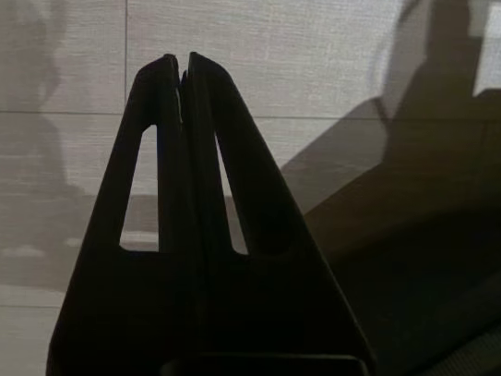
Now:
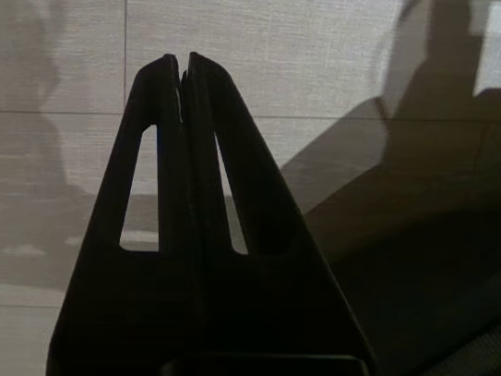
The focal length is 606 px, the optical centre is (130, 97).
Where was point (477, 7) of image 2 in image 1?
[477, 8]
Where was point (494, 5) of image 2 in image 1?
[493, 5]
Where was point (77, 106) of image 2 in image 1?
[78, 106]
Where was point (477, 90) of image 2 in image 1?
[477, 90]
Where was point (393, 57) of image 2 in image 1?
[393, 58]
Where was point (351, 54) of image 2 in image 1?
[352, 54]
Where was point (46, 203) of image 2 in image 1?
[47, 203]
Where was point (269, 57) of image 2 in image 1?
[270, 58]
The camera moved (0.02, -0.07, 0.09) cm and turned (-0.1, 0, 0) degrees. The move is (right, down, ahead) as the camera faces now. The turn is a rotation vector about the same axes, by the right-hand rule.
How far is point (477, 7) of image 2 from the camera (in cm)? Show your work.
Same point in image 1: (477, 8)
Lens distortion: small
Corrected for the turn = (477, 8) rotated by (0.1, 0, 0) degrees = (477, 7)
Disparity in x = 477 - 477 = 0 px, too small to triangulate
Depth ≈ 42.9 cm
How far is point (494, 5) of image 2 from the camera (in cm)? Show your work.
Same point in image 1: (493, 5)
Lens distortion: small
Corrected for the turn = (493, 5) rotated by (0.1, 0, 0) degrees = (493, 4)
Disparity in x = 493 - 494 = -1 px, too small to triangulate
Depth ≈ 42.8 cm
